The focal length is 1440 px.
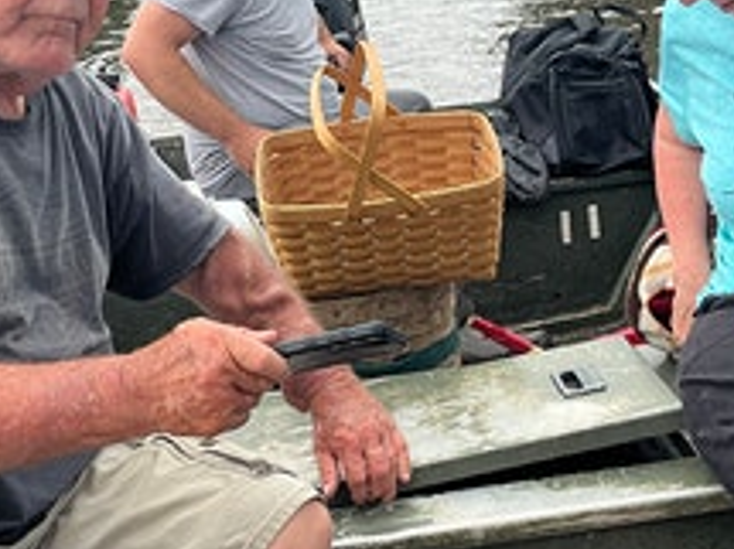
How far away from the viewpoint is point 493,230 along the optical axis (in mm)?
3005

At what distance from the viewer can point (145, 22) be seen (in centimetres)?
383

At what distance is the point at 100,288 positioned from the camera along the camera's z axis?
211cm

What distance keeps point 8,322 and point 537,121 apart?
263 cm

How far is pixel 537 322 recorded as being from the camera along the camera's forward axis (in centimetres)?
428

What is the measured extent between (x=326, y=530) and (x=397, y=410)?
0.56 metres

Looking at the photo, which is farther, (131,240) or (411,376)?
(411,376)

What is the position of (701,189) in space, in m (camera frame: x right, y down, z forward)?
(0.59, -0.15, 2.50)

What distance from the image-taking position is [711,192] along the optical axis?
230cm

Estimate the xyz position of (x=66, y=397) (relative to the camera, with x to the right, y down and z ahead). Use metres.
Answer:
(-0.35, 0.14, 1.71)

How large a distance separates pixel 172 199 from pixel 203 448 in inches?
16.1

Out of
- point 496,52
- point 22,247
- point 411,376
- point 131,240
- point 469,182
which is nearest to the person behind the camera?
point 22,247

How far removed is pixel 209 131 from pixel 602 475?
6.09ft

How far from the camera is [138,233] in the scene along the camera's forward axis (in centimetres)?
231

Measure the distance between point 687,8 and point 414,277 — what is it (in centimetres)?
86

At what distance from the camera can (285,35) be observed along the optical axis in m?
4.05

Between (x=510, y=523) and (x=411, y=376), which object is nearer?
(x=510, y=523)

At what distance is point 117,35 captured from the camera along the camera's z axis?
20129 millimetres

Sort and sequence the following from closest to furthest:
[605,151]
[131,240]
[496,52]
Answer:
[131,240], [605,151], [496,52]

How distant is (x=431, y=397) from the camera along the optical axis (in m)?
2.57

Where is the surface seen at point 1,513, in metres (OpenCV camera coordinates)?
(-0.48, 0.32, 1.94)

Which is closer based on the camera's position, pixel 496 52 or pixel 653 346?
pixel 653 346

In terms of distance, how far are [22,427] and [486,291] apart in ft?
8.62
